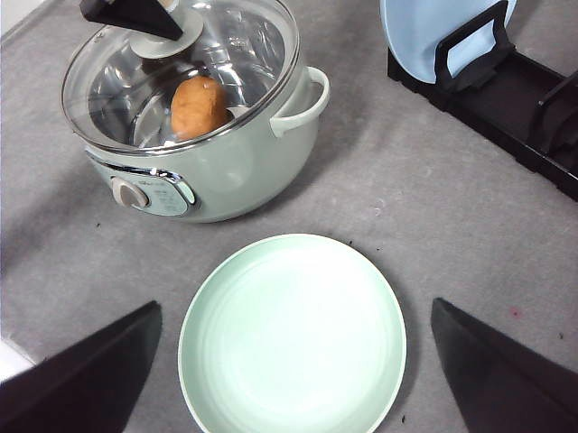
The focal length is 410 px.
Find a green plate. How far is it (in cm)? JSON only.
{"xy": [292, 343], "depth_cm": 37.0}
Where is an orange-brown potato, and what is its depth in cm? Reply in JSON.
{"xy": [197, 107], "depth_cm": 41.7}
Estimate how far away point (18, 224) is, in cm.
50.6
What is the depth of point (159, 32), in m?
0.344
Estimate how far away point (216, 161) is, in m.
0.355
